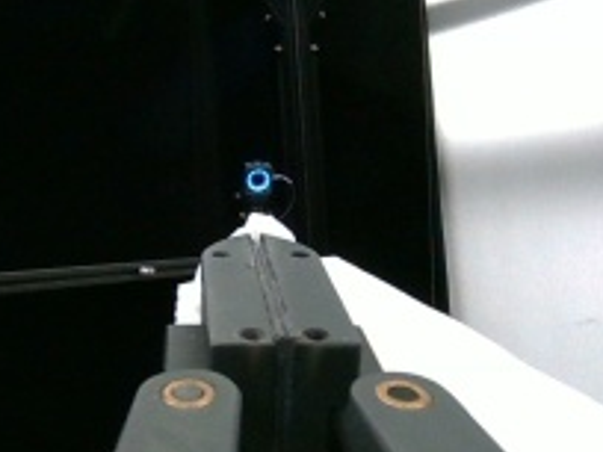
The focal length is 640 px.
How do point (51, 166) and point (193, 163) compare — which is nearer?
point (51, 166)

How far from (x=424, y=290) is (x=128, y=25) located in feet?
3.09

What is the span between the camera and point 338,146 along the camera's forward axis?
170.7cm

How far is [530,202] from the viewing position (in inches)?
71.68

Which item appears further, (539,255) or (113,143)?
(539,255)

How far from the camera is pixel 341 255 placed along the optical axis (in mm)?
1694

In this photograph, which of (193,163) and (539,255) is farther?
(539,255)

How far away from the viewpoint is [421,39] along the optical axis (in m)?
1.66

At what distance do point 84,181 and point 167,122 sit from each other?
268 mm

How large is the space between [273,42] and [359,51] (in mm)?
224

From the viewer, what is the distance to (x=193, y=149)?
5.005ft

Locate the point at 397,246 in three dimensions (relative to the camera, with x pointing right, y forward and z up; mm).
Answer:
(232, 1662, -53)

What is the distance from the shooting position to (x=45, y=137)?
1.24 meters

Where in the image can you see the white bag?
(492, 388)

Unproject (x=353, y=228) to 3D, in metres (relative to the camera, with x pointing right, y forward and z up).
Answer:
(0.125, 1.690, -0.009)

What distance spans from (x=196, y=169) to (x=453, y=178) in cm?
79.0

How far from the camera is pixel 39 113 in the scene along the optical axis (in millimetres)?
1233

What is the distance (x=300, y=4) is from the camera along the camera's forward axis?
168.6cm
